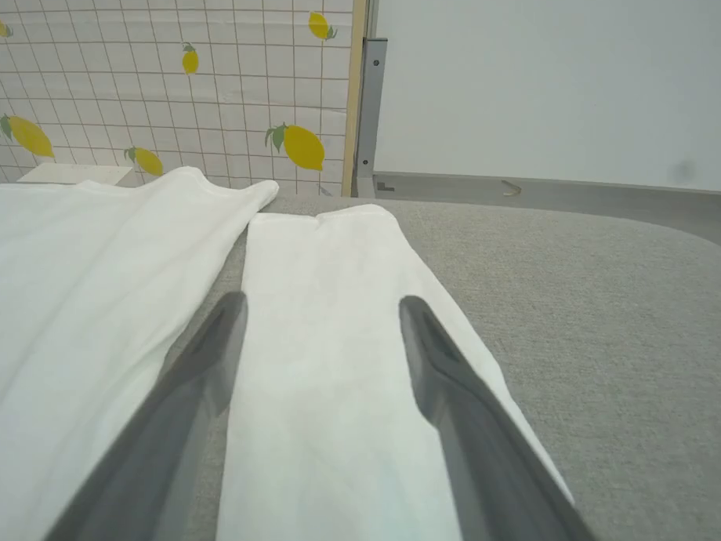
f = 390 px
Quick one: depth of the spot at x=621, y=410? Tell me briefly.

The camera sees the spot at x=621, y=410 at a depth of 0.167 metres.

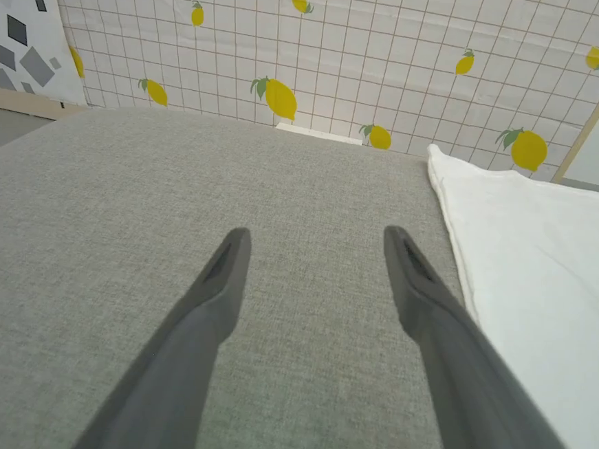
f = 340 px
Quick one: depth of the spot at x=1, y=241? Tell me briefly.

The camera sees the spot at x=1, y=241 at a depth of 0.195 metres.

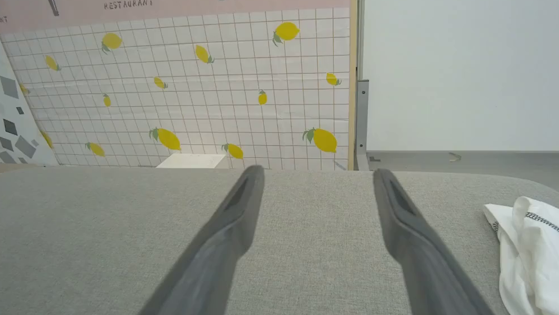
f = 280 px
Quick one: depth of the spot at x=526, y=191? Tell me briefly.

The camera sees the spot at x=526, y=191 at a depth of 0.367 metres.

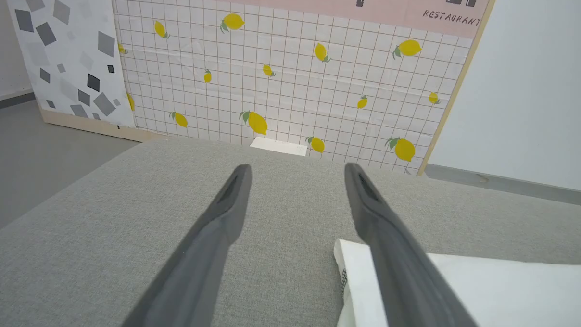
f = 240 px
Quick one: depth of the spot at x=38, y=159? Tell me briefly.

The camera sees the spot at x=38, y=159 at a depth of 0.939 metres.

